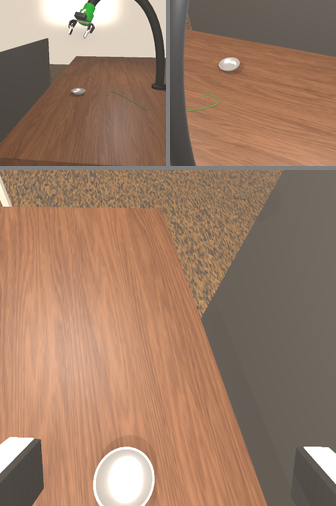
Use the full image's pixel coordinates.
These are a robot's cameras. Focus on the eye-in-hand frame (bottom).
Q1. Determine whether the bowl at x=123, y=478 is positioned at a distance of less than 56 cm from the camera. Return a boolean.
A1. True

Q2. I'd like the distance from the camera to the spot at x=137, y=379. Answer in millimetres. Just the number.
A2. 412

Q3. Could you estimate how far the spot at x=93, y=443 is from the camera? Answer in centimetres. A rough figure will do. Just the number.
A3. 35

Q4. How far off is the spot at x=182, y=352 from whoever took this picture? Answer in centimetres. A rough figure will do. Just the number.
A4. 45

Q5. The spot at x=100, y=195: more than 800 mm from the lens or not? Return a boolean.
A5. True

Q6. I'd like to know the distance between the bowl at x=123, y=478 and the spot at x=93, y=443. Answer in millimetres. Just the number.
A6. 65

